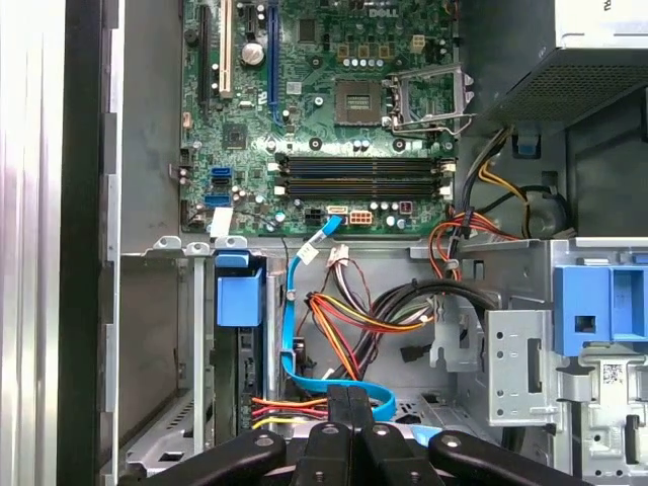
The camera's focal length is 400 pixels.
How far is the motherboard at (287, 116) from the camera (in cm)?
34.9
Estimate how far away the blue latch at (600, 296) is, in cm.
20.0
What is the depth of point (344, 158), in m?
0.35
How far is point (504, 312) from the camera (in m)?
0.21
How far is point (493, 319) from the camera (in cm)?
20.9
